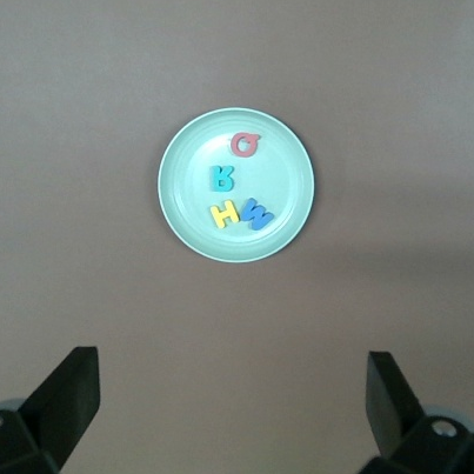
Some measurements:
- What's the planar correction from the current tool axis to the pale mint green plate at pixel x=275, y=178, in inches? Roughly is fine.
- It's 1 inch to the right and 2 inches up in the gripper's frame.
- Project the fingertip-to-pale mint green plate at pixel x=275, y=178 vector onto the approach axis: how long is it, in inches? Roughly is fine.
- 17 inches.
